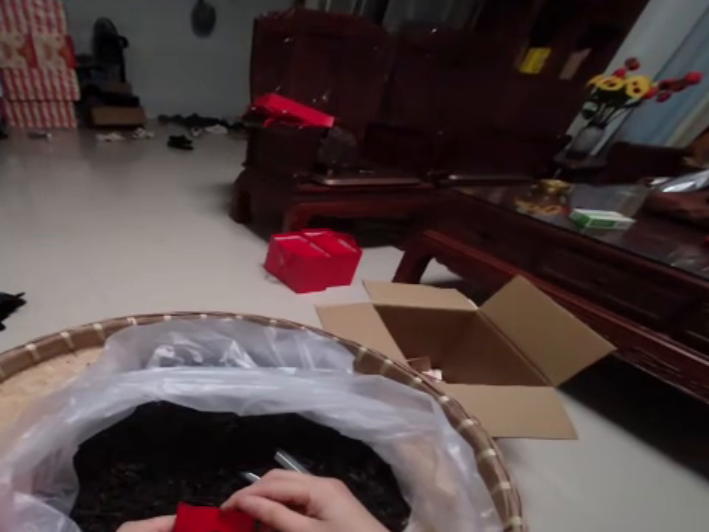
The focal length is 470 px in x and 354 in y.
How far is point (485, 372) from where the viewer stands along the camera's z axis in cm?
128.4

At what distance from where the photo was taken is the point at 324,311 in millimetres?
1215

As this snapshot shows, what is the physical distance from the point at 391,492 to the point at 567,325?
741 mm

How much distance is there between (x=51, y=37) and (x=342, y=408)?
5030 millimetres

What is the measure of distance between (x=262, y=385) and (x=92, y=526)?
0.234m

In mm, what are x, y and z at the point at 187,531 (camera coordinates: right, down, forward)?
(-119, 260, 289)

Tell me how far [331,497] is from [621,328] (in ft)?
4.531

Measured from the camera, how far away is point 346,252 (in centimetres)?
199.2

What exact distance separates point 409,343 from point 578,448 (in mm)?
595

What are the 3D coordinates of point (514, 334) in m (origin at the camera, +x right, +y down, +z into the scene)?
(0.372, 0.221, 1.218)

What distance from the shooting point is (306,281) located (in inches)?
72.22

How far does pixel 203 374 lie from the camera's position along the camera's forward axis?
43.6 cm

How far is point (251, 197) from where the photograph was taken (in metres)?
2.366

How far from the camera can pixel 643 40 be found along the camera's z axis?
3335mm

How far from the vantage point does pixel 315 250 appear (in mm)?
1900

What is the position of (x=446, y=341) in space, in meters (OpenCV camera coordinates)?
(0.270, 0.297, 1.471)

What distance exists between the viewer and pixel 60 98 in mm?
4458
